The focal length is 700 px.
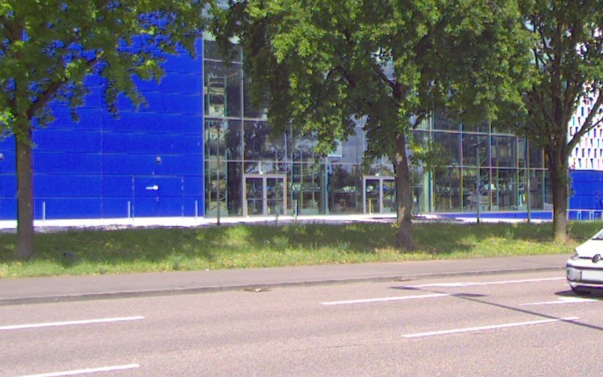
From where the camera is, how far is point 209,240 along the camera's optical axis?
22271 mm

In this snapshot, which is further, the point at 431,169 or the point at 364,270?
the point at 431,169

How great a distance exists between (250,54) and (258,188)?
15.5 m

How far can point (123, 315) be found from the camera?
10.0 m

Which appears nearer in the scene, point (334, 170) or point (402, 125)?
point (402, 125)

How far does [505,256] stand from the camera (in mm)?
20519

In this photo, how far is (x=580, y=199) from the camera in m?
52.5

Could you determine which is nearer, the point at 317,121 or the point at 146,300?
the point at 146,300

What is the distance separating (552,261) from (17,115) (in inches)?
579

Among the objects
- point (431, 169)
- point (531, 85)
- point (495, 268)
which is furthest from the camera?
point (531, 85)

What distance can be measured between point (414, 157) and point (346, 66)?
13.6 feet

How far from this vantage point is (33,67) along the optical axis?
17.1m

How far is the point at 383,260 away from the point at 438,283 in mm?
4732

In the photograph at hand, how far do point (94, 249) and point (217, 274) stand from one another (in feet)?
19.0

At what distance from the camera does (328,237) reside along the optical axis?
79.4ft

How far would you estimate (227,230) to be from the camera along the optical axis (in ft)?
80.6

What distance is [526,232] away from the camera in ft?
96.0

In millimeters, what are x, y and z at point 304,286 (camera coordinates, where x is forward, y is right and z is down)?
(14120, 68, 1913)

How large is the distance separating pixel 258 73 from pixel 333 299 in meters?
13.8

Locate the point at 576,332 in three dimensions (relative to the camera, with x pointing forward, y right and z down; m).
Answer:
(7.89, 3.17, 1.59)

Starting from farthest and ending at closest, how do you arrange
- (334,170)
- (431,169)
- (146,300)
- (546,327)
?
(334,170)
(431,169)
(146,300)
(546,327)

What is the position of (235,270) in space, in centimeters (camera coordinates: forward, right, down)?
(1655, -153, 186)

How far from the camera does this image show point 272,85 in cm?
2612
